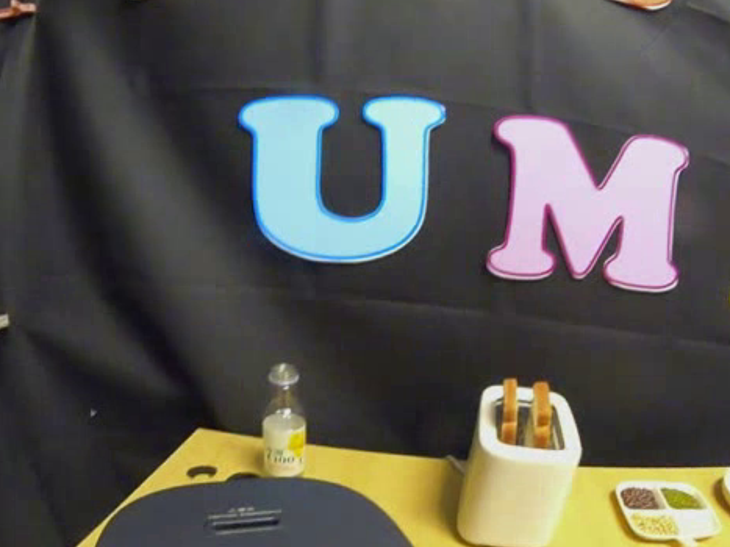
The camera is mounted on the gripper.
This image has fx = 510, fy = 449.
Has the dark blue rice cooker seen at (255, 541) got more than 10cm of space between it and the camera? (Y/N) Y.
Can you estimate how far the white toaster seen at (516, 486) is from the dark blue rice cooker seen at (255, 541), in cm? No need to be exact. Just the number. 35
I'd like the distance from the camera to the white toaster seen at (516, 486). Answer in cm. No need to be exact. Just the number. 50
